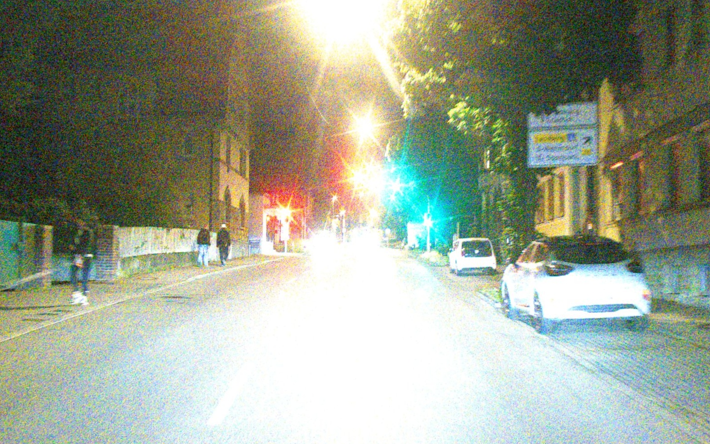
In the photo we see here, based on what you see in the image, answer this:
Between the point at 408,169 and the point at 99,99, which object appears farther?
the point at 408,169

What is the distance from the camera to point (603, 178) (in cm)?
2327

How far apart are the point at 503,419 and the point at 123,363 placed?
487 cm

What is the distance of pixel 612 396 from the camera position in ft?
25.2

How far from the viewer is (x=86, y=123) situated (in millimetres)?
41548

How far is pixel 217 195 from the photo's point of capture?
1618 inches

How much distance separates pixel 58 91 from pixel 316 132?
3137 centimetres

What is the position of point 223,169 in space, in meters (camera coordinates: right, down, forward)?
(-6.94, -2.63, 41.57)

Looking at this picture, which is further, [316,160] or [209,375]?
[316,160]

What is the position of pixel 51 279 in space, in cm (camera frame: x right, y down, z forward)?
(-765, 139, 1986)

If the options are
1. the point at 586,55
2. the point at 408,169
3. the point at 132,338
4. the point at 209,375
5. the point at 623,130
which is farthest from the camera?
the point at 408,169

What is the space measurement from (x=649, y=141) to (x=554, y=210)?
10.5 meters

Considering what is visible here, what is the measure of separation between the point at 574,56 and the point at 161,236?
59.7 ft

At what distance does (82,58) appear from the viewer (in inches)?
1673

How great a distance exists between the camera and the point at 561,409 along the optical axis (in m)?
7.11

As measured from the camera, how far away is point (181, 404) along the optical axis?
715 cm

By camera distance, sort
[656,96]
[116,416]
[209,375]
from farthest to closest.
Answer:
[656,96], [209,375], [116,416]

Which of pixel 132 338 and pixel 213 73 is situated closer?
pixel 132 338

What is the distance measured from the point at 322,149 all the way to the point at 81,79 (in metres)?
31.7

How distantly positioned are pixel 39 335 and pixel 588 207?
20145mm

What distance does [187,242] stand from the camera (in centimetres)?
3368

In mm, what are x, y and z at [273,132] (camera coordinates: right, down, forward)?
(-6731, -7058, 65112)

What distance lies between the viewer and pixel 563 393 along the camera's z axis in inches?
307
